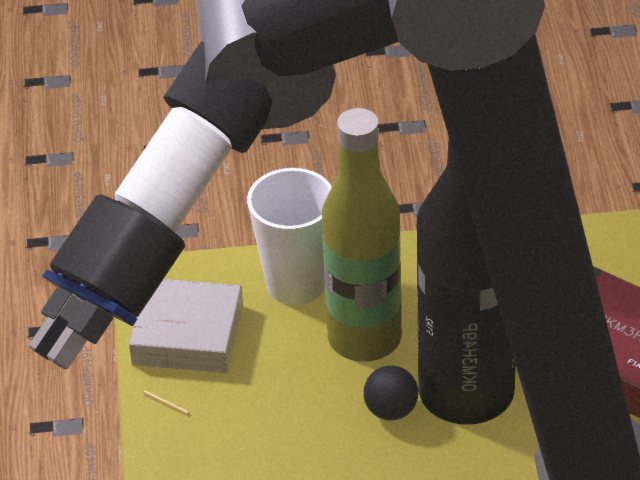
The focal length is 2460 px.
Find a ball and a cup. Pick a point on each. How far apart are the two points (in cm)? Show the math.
Ball: pixel (390, 392), depth: about 188.6 cm
Cup: pixel (290, 232), depth: about 193.4 cm
Difference across the image: about 14.5 cm
Depth difference = 193.4 - 188.6 = 4.8 cm
Distance = sqrt(difference across the image^2 + depth difference^2) = sqrt(14.5^2 + 4.8^2) = 15.3 cm
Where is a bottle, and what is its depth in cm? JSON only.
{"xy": [458, 312], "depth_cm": 182.1}
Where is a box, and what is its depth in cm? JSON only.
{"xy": [188, 326], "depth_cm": 195.9}
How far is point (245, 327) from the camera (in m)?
1.991
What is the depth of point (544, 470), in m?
1.698
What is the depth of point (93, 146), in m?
3.213
